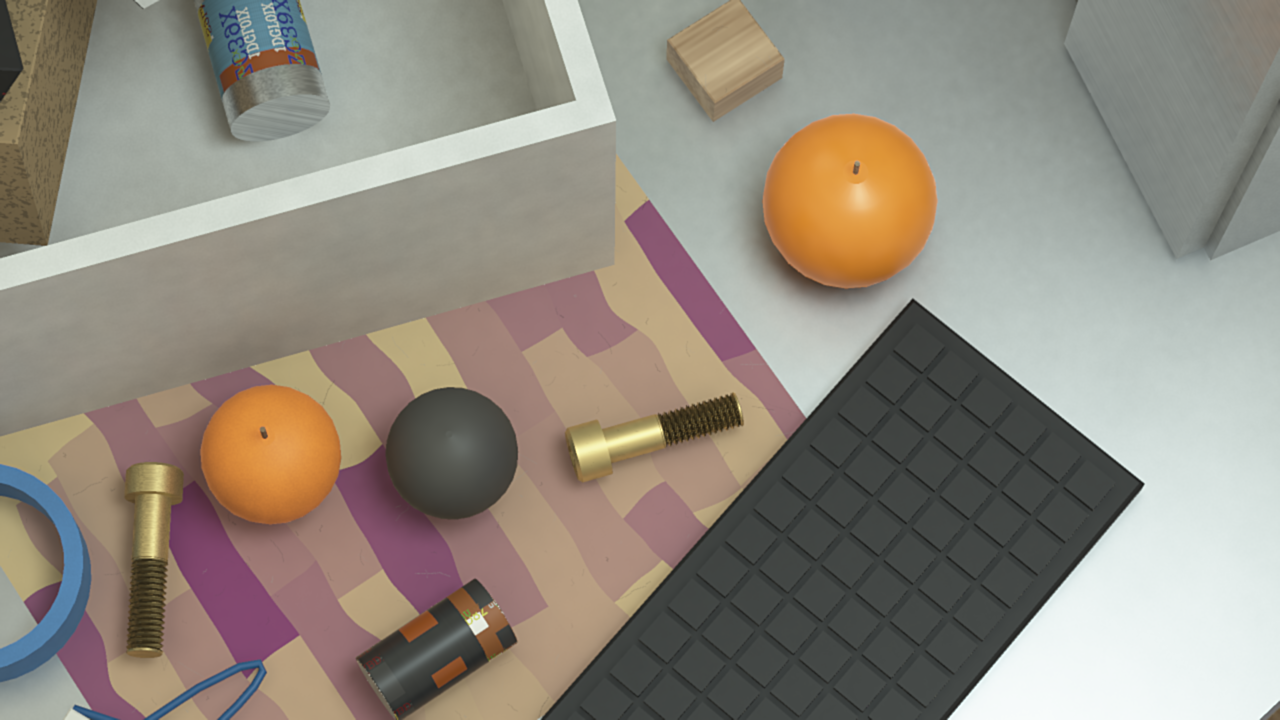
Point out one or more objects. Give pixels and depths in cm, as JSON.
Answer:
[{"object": "block", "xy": [725, 58], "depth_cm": 148.4}, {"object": "ball", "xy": [451, 453], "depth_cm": 139.1}]

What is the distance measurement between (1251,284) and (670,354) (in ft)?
0.857

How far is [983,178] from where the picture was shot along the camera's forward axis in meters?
1.492

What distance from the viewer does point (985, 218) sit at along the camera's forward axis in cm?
148.6

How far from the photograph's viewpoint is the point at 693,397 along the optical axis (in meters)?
1.459

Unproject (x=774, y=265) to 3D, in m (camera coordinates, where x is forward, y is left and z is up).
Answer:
(1.478, -0.060, 0.042)

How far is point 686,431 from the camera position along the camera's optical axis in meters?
1.435

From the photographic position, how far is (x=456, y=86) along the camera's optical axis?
150.0 cm

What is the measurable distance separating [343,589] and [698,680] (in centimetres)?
15.9

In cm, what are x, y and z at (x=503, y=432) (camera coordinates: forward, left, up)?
(140.6, 5.8, -3.1)

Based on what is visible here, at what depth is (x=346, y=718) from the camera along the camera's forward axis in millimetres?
1413

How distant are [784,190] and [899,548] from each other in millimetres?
161

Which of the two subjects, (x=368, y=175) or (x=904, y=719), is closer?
(x=368, y=175)

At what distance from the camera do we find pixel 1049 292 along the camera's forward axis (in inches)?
58.11

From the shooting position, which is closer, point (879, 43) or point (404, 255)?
point (404, 255)

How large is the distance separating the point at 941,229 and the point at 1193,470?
0.508 ft

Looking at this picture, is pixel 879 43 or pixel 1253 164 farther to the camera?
pixel 879 43

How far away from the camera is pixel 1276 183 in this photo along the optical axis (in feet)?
4.621
